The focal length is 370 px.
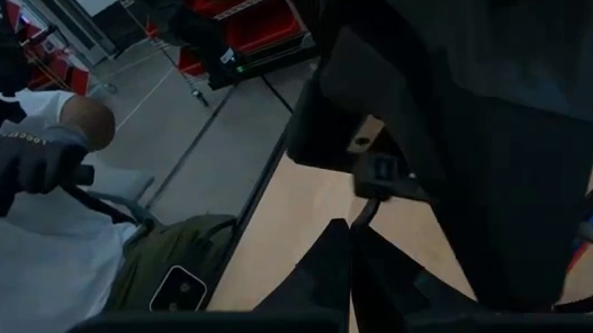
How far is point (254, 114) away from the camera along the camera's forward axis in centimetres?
232.0

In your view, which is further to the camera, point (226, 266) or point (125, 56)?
point (125, 56)

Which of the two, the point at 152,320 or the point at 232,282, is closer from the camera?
the point at 152,320

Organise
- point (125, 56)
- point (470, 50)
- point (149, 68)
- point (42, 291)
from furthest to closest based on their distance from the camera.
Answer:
point (125, 56) > point (149, 68) > point (42, 291) > point (470, 50)

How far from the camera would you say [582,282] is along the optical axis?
19.3 centimetres

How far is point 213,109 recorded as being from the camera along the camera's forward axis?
274.8 centimetres

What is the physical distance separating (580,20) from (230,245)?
1.124ft

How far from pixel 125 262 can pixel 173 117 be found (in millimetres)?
2403

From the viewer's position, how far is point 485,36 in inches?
2.77

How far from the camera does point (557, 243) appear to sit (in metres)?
0.062

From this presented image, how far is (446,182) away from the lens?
0.249 ft

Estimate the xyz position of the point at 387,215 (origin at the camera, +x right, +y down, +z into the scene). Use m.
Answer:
(0.075, 0.040, 0.298)

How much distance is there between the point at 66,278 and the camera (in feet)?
2.346

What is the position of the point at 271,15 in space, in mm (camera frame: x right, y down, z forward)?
(-148, -921, 2258)

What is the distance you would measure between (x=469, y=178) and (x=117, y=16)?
5.664m

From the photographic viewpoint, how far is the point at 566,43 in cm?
7.2

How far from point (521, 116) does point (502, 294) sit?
3.4cm

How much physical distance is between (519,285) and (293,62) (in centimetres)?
58.0

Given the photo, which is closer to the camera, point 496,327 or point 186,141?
point 496,327

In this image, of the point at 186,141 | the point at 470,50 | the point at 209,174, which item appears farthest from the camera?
the point at 186,141

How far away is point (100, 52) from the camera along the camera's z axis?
16.093ft

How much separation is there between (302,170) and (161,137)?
2.726m

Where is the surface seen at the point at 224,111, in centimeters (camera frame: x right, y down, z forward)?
(-49.9, -38.0, 259.7)
